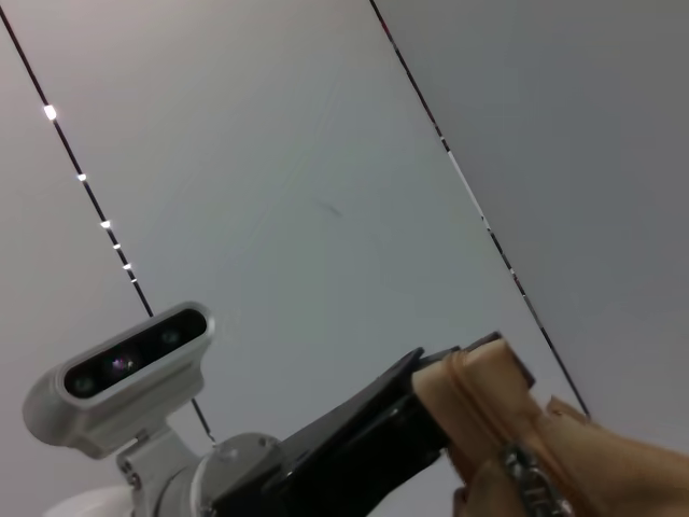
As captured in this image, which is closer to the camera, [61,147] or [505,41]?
[505,41]

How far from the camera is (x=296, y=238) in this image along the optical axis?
0.767 m

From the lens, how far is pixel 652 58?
479 millimetres

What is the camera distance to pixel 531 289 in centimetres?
78.0

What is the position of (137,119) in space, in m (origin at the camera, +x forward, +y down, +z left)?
(0.755, -0.162, 0.247)

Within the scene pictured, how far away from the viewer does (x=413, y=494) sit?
0.761 m

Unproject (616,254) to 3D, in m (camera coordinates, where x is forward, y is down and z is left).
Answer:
(0.614, -0.005, -0.247)

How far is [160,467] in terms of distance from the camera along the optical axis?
34.9 cm

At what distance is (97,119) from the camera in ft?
2.452

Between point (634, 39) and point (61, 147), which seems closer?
point (634, 39)

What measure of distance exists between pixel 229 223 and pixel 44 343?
0.772 ft

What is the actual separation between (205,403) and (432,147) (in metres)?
0.408

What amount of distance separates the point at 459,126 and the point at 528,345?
0.277m

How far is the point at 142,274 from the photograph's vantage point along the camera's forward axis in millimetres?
734

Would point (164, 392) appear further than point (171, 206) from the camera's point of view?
No

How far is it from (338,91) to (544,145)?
280 millimetres

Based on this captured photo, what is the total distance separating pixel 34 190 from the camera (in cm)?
72.5

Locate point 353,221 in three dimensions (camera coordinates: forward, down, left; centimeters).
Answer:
(78.1, -4.7, -0.2)

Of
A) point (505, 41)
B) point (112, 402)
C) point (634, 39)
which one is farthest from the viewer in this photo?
point (505, 41)

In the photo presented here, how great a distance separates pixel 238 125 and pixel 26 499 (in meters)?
0.467

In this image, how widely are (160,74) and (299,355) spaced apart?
36.6 cm

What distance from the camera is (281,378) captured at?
2.453ft

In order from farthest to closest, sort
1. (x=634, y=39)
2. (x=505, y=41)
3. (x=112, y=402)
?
(x=505, y=41)
(x=634, y=39)
(x=112, y=402)
